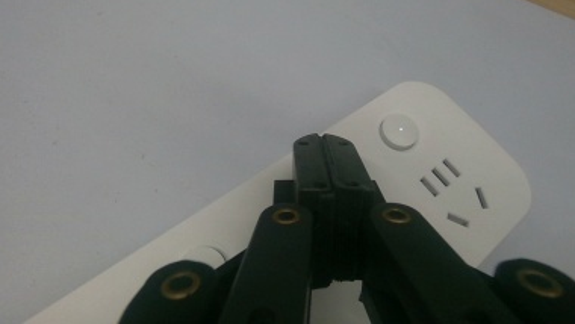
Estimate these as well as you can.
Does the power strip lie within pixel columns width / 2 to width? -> Yes
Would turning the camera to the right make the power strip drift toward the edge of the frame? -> No
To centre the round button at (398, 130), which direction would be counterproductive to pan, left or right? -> Left
